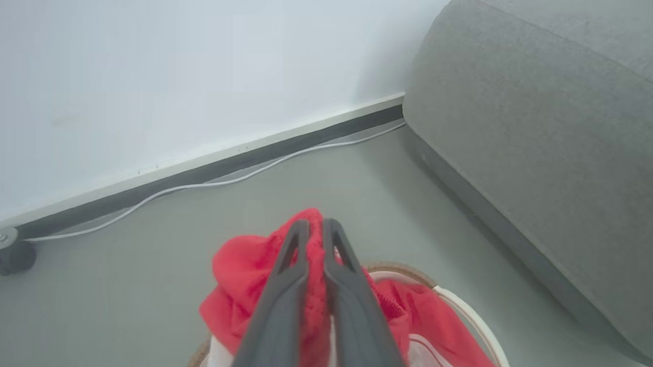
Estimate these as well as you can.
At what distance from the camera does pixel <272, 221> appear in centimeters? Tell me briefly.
About 56.3 cm.
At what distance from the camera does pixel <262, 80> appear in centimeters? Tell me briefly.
About 54.8 cm.
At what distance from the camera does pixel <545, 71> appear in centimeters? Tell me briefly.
About 33.1 cm.
